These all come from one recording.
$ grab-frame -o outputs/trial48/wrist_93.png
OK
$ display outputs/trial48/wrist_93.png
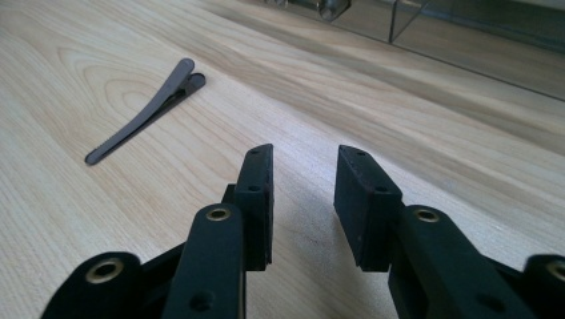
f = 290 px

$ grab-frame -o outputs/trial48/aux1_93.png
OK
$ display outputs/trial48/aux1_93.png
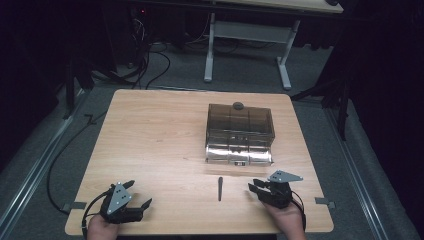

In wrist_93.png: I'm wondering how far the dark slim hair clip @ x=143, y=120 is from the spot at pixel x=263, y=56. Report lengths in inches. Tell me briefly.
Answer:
3.1 inches
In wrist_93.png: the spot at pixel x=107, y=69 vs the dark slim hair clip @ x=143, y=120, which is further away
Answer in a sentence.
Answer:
The spot at pixel x=107, y=69 is further away.
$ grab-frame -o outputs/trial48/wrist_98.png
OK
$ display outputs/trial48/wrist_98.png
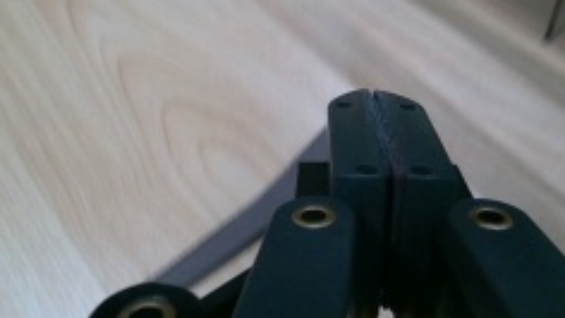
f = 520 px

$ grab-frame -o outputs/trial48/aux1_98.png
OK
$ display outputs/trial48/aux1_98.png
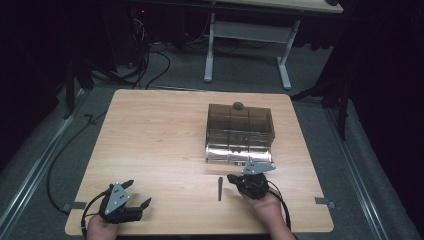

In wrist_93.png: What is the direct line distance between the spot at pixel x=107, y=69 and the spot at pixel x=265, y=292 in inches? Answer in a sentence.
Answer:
I get 7.2 inches.
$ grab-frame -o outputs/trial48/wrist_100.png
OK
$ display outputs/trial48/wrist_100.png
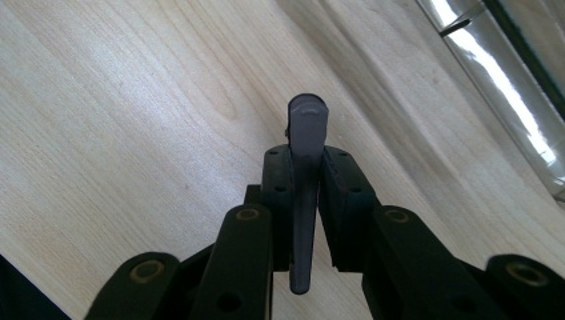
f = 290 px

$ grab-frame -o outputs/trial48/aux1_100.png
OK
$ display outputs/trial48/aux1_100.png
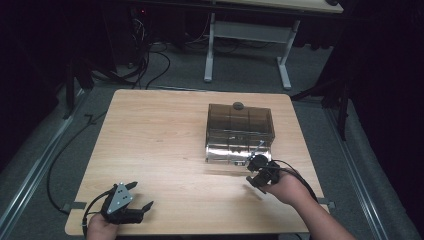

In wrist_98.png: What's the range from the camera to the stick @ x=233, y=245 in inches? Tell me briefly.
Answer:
Roughly 5.8 inches.
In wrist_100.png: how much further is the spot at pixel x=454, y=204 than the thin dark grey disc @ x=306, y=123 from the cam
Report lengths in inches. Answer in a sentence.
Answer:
The gap is 2.0 inches.
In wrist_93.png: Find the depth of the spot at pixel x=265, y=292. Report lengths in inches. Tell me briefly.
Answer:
Roughly 4.1 inches.
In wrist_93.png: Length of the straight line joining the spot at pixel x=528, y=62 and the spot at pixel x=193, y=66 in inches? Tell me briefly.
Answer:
Estimated: 7.0 inches.
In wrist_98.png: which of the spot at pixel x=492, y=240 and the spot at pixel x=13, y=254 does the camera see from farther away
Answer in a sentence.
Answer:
It would be the spot at pixel x=13, y=254.
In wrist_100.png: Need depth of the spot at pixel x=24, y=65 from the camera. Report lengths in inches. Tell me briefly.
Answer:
5.1 inches.
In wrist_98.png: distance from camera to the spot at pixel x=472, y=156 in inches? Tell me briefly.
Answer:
Depth: 5.8 inches.
